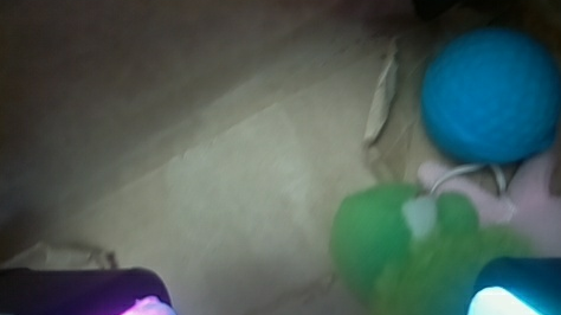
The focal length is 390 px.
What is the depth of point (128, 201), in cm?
13.5
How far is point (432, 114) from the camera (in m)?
0.117
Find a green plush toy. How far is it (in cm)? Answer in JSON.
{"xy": [411, 250], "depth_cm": 9.3}
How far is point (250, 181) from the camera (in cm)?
13.6
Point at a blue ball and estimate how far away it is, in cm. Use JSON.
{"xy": [492, 87], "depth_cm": 10.4}
